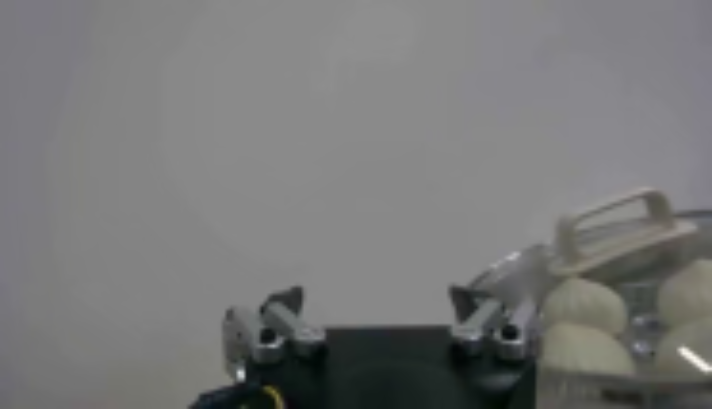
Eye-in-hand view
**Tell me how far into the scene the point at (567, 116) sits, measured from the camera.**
0.603 m

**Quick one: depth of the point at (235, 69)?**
0.565 m

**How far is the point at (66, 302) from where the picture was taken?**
0.556 m

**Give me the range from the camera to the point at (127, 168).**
0.557 m

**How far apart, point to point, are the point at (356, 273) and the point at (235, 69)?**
0.372 m

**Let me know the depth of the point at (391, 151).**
0.583 m

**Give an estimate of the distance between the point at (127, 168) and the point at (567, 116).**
0.711 m

